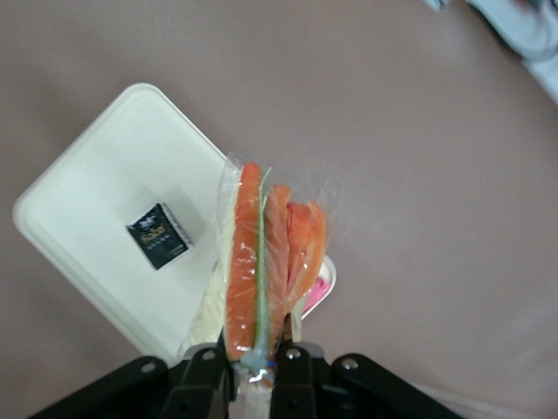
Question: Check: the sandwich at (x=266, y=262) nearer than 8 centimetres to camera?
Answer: No

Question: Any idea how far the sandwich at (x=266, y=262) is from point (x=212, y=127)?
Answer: Just about 35.1 centimetres.

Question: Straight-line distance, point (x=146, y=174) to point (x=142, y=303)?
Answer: Approximately 17.8 centimetres.

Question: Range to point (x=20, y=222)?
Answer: That's 46.1 centimetres.

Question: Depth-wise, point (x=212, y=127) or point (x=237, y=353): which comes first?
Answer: It looks like point (x=237, y=353) is nearer.

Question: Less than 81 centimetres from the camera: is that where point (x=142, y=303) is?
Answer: Yes

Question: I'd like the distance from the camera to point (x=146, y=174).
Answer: It's roughly 45.5 centimetres from the lens.

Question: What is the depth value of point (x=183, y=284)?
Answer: The camera is 46.0 centimetres from point (x=183, y=284).

